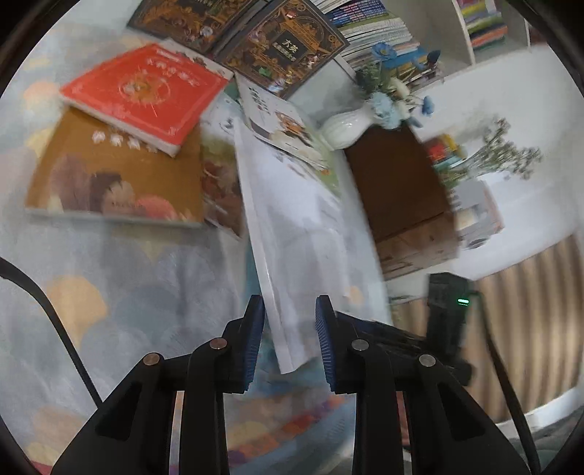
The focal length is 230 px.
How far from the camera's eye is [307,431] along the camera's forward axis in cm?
19.9

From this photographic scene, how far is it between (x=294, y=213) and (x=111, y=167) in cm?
21.5

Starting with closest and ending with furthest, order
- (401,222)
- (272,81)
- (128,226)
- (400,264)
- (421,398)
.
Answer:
(421,398) < (128,226) < (272,81) < (401,222) < (400,264)

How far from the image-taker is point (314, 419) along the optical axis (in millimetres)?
214

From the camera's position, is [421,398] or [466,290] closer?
[421,398]

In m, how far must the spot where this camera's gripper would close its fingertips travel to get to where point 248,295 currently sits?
0.10

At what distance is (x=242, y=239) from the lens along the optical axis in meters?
0.23

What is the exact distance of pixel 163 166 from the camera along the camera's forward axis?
178 millimetres

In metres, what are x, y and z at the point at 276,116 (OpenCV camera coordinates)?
(-0.023, -0.235, 0.367)

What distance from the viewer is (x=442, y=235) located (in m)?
0.62

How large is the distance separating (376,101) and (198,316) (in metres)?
0.56

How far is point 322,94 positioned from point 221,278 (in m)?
0.57

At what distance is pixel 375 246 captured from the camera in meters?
0.60

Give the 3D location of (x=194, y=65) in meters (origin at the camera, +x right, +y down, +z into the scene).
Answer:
(-0.155, -0.292, 0.257)

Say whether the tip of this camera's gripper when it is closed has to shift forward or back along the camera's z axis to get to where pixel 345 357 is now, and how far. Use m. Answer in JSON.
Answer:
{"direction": "back", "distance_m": 0.053}

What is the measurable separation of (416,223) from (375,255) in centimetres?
14.0

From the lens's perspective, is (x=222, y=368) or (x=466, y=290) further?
(x=466, y=290)

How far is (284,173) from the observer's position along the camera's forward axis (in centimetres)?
29.9

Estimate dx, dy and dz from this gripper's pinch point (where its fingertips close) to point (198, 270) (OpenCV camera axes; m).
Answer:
(-0.081, -0.010, 0.060)

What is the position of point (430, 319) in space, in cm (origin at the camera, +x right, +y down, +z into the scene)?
(15.5, 8.4, 20.1)

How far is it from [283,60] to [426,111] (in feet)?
1.33

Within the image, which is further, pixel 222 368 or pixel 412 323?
pixel 412 323

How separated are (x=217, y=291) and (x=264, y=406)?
126 millimetres

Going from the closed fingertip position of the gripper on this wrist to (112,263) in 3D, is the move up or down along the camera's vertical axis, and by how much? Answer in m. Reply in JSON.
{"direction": "up", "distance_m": 0.019}

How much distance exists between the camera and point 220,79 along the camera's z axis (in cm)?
28.7

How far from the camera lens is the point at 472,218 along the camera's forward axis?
25.40 inches

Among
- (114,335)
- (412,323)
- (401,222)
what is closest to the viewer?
(114,335)
